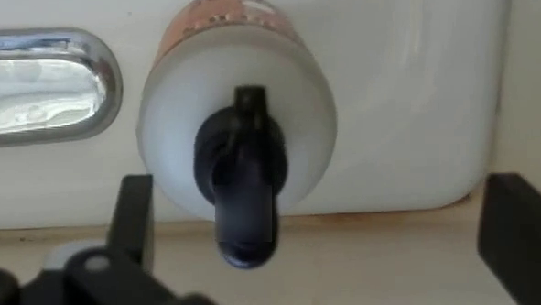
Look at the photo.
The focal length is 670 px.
If I drew a straight line from pixel 65,156 to pixel 261,165, how long would it be? In inches, please. Number only.
Answer:
7.5
What's the depth of pixel 261,165 in this frame? In inches, please. Number only.
Answer:
6.7
Pixel 298,129 is how far from the camera? In inches, please. Number only.
Answer:
7.9
